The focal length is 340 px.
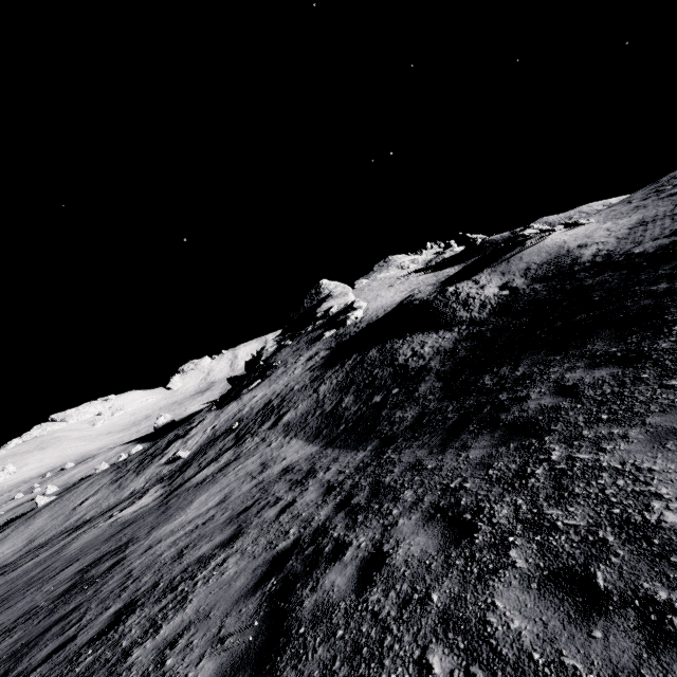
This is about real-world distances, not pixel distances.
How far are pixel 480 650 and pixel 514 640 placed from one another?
219 millimetres

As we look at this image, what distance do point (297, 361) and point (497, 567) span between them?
3802 cm

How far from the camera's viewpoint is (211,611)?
4.42 meters

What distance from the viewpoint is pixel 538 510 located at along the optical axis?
311 centimetres

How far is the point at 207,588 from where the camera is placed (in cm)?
514

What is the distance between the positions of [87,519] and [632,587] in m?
28.0

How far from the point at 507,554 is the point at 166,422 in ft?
280

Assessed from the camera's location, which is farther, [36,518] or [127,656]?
[36,518]

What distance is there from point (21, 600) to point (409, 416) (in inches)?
487

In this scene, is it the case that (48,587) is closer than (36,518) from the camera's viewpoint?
Yes

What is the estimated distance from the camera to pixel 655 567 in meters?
2.08

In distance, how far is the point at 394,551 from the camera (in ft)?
12.1

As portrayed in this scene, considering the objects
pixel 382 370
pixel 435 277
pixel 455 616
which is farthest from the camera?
pixel 435 277

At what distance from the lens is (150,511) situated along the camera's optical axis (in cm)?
1436

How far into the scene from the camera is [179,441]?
98.5 feet

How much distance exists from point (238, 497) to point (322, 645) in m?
8.34

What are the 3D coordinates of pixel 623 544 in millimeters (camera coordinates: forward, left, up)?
(2340, -1971, -1422)

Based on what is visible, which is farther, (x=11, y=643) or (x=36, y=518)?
(x=36, y=518)

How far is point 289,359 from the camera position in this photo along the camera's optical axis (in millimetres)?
44344

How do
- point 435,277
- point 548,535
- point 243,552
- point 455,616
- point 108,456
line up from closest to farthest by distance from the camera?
point 455,616, point 548,535, point 243,552, point 435,277, point 108,456

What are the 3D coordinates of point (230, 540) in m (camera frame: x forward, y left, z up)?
(6.90, 2.21, -4.11)

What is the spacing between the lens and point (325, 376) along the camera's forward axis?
78.0 ft

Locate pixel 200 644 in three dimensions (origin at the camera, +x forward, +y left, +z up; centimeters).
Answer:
(382, 156, -345)
